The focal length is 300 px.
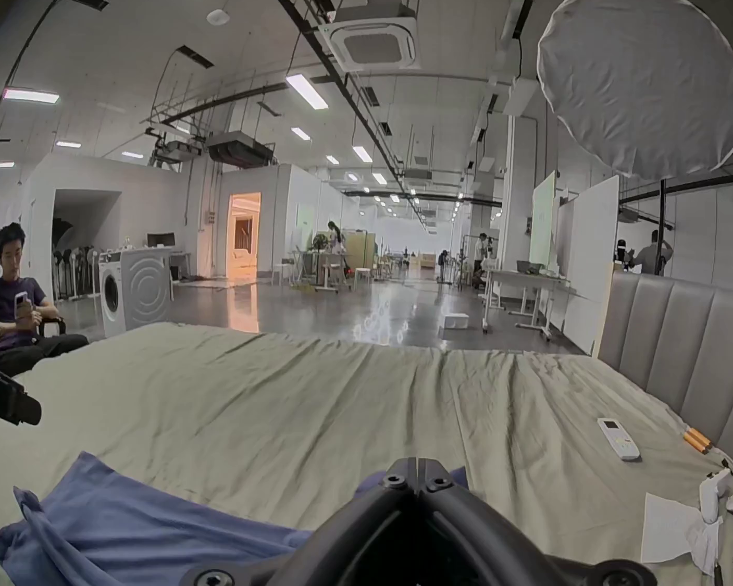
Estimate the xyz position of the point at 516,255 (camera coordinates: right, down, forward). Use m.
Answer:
(2.897, -0.812, 5.279)

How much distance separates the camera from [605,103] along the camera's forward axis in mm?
724

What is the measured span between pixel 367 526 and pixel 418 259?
737.4cm

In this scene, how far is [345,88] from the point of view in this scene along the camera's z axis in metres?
4.331

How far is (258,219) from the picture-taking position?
23.899 feet

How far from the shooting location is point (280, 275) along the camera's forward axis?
21.767 feet

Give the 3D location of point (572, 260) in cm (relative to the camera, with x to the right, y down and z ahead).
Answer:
(239.0, -47.0, 291.2)

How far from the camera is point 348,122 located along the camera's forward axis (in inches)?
268.85

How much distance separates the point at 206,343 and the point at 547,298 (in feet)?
13.163

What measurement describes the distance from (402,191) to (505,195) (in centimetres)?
276.8

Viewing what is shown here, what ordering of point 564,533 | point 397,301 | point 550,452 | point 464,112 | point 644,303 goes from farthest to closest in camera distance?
point 464,112 > point 397,301 > point 644,303 > point 550,452 > point 564,533

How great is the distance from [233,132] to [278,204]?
219.3 centimetres

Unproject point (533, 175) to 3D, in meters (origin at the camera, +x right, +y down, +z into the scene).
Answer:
(3.274, -2.556, 5.155)

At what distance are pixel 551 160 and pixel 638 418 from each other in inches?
252.33

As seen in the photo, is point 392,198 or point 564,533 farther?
point 392,198

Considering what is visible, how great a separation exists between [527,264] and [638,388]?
3142mm

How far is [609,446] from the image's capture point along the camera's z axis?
1.213 feet

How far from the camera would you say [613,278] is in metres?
0.808

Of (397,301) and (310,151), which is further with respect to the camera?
(310,151)

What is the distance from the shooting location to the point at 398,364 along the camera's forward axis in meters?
0.827

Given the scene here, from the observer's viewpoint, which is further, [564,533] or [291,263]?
[291,263]

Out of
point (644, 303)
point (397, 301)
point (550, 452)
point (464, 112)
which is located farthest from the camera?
point (464, 112)

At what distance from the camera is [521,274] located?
301.7 cm
